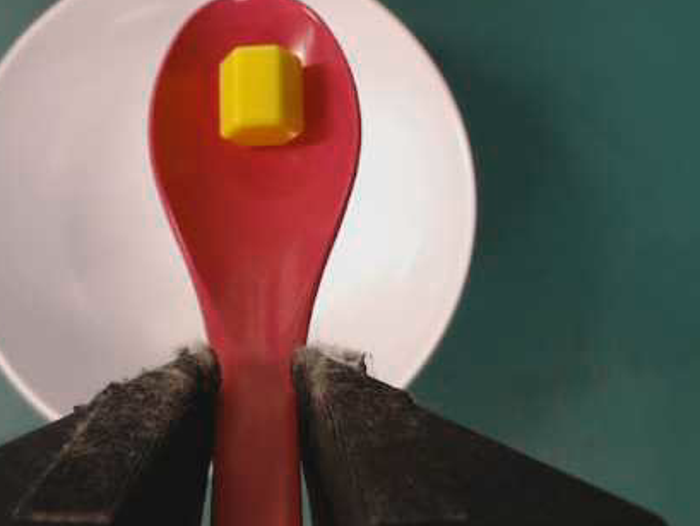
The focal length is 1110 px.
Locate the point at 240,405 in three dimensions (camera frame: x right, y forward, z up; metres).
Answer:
(-0.014, 0.140, -0.018)

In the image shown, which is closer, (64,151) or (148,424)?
(148,424)

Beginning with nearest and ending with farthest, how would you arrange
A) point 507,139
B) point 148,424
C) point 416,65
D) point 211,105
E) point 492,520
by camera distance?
point 492,520 < point 148,424 < point 211,105 < point 416,65 < point 507,139

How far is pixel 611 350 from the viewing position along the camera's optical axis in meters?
0.378

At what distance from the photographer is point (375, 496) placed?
96 millimetres

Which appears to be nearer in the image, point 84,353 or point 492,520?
point 492,520

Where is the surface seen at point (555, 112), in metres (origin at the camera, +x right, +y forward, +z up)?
(0.069, 0.386, 0.051)

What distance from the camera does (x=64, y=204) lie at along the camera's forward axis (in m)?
0.347

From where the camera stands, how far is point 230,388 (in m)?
0.142

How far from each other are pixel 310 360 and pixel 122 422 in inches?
1.36

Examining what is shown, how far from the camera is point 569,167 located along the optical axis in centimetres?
38.4

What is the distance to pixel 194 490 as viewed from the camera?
11.9cm

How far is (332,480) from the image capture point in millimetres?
119

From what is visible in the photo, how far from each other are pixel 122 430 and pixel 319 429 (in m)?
0.024

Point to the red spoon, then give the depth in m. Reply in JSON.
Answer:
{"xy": [254, 208], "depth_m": 0.155}

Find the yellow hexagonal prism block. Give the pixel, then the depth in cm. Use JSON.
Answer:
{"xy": [259, 91], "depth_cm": 15.4}

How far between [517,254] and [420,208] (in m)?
0.058

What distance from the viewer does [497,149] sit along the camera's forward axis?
385 millimetres
